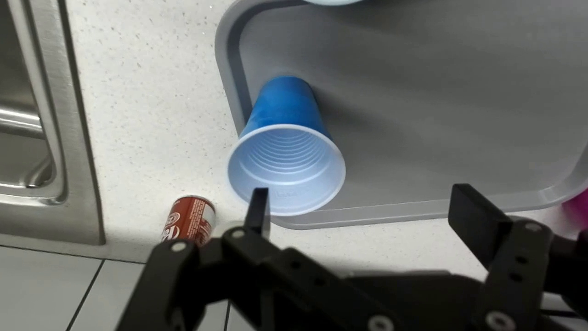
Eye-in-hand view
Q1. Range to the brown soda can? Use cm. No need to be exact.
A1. 41cm

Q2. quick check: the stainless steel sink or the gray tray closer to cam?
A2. the gray tray

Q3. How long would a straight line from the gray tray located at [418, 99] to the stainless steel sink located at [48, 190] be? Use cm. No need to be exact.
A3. 47cm

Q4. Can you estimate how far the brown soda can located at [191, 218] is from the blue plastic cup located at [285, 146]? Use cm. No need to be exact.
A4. 17cm

